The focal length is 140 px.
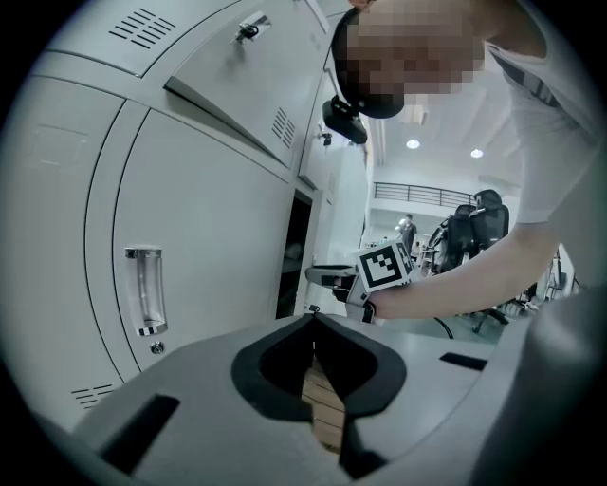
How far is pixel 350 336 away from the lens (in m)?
0.070

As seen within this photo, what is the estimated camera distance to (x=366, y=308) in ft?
0.758

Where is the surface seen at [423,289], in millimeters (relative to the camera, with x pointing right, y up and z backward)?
(201, -79, -200)

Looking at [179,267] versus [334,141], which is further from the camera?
[334,141]

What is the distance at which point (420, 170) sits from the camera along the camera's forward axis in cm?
428.5

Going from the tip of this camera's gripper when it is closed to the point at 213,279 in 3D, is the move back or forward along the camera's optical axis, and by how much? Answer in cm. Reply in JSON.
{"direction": "forward", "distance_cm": 7.6}

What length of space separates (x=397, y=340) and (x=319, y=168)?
0.419 metres

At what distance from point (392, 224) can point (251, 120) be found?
263.86 inches

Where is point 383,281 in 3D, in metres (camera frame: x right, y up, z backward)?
(0.117, -0.058, -0.197)

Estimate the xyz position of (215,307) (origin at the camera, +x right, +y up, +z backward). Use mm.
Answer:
(-141, -100, -192)

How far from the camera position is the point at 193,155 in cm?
12.9

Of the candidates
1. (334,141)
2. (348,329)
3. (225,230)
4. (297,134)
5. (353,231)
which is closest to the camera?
(348,329)

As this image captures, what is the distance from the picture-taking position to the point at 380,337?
68 millimetres

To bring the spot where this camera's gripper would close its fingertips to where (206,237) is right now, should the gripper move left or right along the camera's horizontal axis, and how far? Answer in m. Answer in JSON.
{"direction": "left", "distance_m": 0.140}

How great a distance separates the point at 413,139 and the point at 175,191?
6.320 meters

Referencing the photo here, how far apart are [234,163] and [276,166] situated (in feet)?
0.307

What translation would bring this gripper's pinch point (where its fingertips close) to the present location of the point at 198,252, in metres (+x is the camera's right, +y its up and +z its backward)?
(-0.148, 0.042, -0.051)

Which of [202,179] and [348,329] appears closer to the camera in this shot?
[348,329]

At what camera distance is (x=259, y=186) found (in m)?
0.231

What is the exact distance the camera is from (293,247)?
0.355 metres

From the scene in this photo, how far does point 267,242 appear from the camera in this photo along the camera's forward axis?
0.276 metres

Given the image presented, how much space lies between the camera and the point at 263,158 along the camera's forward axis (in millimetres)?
223

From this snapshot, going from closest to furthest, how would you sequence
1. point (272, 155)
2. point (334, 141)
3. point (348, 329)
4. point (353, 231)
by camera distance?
point (348, 329), point (272, 155), point (334, 141), point (353, 231)

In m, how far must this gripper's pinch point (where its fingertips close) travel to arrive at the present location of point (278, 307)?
0.282

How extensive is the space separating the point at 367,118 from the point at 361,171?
4444 mm

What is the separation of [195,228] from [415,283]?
0.347m

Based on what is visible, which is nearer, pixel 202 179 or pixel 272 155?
pixel 202 179
